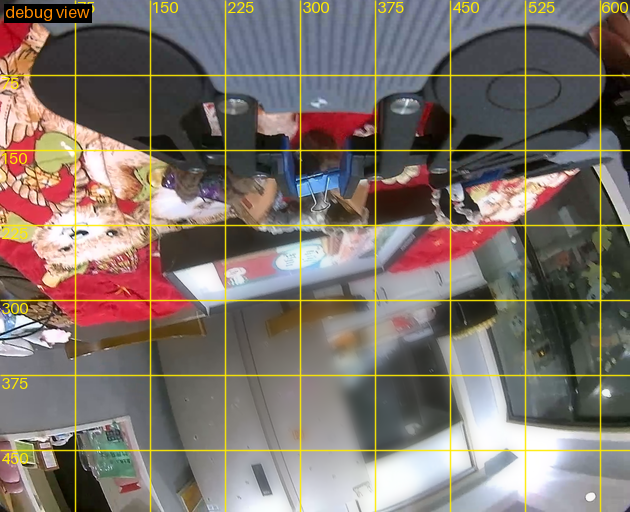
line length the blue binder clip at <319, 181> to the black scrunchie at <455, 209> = 0.16m
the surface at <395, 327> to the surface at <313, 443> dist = 1.10m
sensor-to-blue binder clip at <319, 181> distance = 0.14m
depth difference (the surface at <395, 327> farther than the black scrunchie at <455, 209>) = 1.87m
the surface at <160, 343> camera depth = 1.42m
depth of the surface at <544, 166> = 0.17m
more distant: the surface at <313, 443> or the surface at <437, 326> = the surface at <437, 326>
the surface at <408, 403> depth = 2.22m
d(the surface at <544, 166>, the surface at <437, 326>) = 2.26m
